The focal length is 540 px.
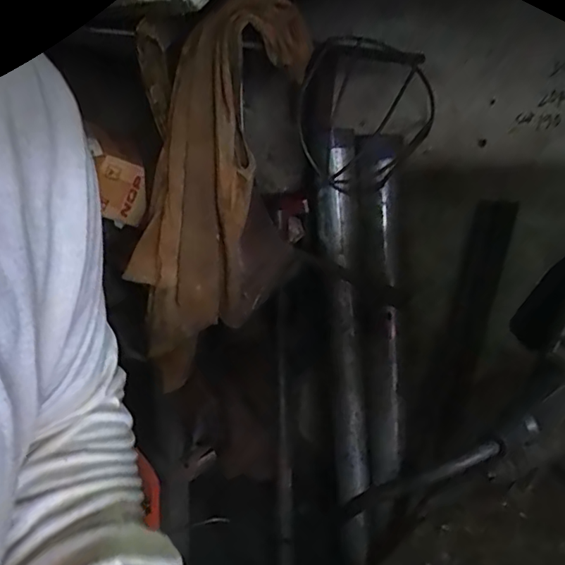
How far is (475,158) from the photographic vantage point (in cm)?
91.9

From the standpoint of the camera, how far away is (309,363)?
111.7cm

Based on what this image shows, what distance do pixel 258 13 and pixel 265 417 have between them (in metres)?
0.743

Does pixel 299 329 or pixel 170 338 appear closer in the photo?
pixel 170 338

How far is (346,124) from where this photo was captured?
104.2 centimetres

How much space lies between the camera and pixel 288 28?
0.673 m

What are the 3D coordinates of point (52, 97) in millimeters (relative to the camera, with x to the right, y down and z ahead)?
(-99, -79, 230)

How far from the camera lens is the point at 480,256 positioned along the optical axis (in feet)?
3.428

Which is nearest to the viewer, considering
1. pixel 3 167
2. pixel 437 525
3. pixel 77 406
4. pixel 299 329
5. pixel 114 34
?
pixel 3 167

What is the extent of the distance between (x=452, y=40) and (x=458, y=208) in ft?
0.996

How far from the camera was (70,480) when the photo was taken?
30.3cm

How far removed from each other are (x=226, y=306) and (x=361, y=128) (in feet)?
1.493

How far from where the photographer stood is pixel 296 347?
1111 millimetres

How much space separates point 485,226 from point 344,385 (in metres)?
0.413

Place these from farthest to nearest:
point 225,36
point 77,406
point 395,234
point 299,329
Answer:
point 299,329, point 395,234, point 225,36, point 77,406

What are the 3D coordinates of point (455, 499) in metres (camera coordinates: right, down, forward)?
(0.140, 0.175, 0.434)

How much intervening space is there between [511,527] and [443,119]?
67.2 centimetres

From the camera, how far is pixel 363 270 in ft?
3.339

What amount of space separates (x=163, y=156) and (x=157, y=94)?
0.285 ft

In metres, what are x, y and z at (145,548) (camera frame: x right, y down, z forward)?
(-0.071, 0.137, 0.277)

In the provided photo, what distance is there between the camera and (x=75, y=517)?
0.290 metres

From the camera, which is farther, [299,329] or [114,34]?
[299,329]

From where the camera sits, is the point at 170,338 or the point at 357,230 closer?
the point at 170,338
